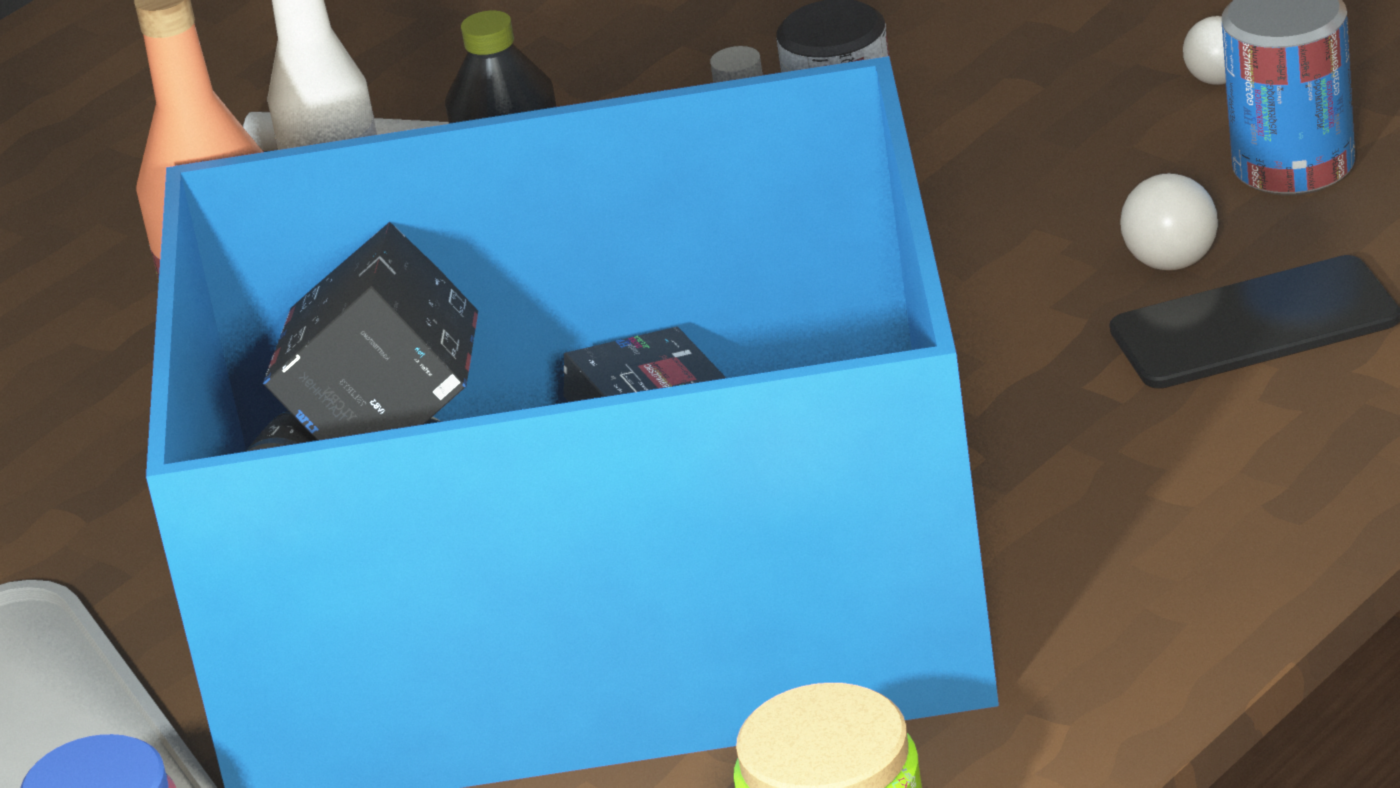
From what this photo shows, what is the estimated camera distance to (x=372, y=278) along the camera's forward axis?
7.229 ft

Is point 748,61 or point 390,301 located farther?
point 748,61

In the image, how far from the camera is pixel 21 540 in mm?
2444

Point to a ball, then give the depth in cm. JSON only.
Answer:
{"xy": [1169, 222], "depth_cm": 247.9}

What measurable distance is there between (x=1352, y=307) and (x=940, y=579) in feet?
1.353

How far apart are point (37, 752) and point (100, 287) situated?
1.547ft

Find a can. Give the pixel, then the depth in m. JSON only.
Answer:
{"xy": [1288, 93], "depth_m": 2.523}

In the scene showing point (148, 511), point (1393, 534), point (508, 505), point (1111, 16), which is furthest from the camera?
point (1111, 16)

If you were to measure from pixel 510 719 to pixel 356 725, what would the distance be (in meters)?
0.079

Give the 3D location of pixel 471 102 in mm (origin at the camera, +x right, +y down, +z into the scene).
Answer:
(-137, -174, 2546)

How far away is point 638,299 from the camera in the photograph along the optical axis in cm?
239.1

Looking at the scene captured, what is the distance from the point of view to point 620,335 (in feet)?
7.886

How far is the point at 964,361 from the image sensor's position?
2466 millimetres

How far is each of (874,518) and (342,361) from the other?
0.948ft

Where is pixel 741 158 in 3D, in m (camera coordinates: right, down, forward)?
(0.023, -0.130, 2.346)

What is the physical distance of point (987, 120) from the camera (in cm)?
268.8

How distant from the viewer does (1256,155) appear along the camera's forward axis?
100.65 inches

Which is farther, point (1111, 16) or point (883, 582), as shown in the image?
point (1111, 16)

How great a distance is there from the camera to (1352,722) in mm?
3293
